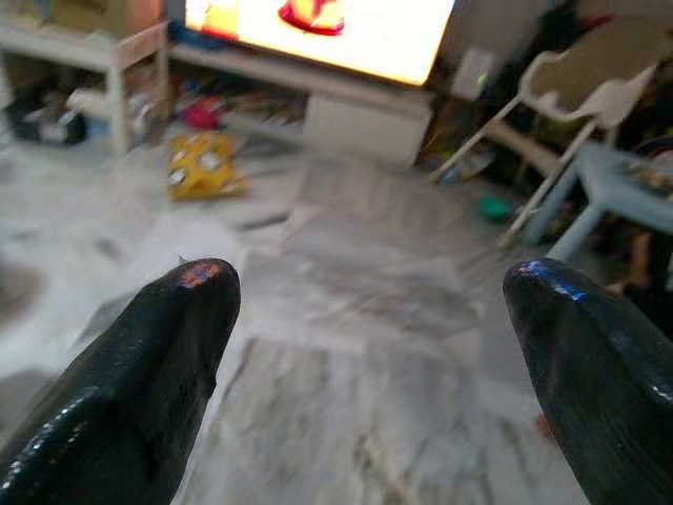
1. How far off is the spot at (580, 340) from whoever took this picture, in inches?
About 2.9 inches.
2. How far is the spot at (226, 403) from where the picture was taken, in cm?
92.6 centimetres.
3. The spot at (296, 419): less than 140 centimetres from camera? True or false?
true
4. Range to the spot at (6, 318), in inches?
I'd estimate 37.7 inches.
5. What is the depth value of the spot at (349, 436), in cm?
93.1 centimetres or so.
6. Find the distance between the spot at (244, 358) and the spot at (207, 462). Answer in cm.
Best guess: 24.6 centimetres.
